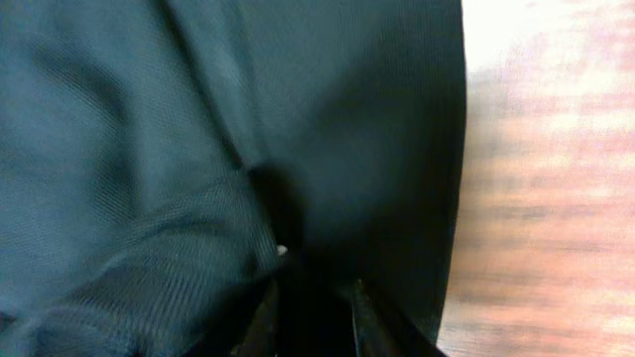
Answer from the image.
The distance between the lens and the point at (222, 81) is 103 millimeters.
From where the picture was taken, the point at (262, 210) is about 104 millimeters away.
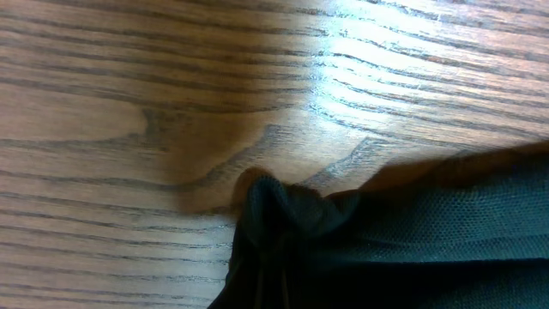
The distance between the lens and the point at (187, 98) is 80 millimeters.
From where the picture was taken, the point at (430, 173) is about 91 millimeters away.
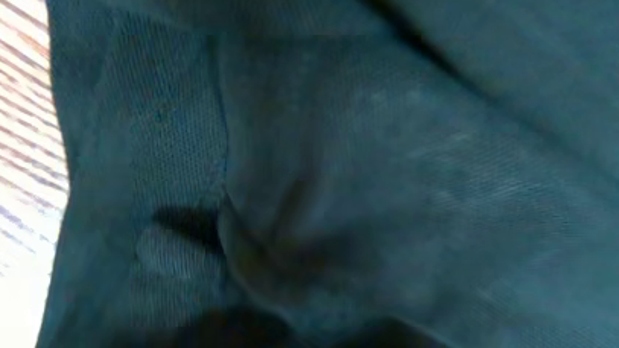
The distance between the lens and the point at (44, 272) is 124 millimeters.
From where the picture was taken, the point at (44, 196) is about 119 millimeters away.
